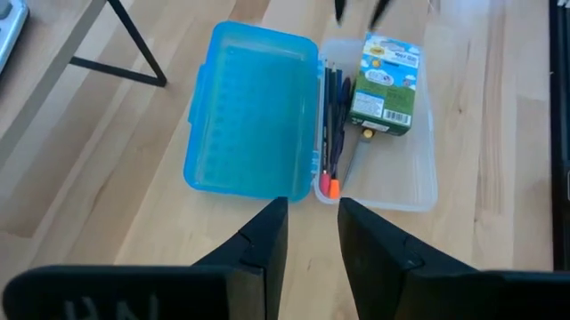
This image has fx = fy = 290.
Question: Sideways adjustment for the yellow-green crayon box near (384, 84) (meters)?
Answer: 0.104 m to the right to line up with the yellow-green crayon box near (384, 84).

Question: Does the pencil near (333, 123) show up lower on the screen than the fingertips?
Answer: No.

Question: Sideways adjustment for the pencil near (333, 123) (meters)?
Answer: 0.045 m to the right to line up with the pencil near (333, 123).

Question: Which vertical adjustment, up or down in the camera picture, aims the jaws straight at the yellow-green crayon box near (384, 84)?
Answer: That's a move up.

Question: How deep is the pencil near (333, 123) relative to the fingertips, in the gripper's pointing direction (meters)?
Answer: 0.255 m forward.

